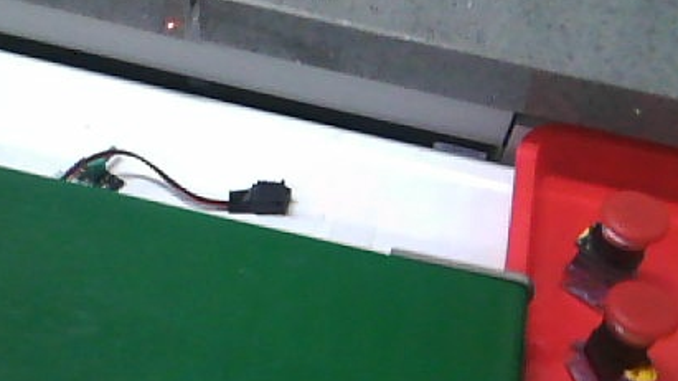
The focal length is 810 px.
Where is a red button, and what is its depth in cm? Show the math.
Location: (642, 314)
Edges: (632, 343), (651, 285)
Size in pixels = √((651 - 632)² + (343 - 285)²) = 61 px
Actual size ≈ 3.3 cm
Distance from the camera = focal length · actual size / size in pixels = 810 · 3.3 / 61 = 43.8 cm
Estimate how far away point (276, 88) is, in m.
0.577
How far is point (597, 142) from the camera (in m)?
0.541
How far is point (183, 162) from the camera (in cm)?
55.3
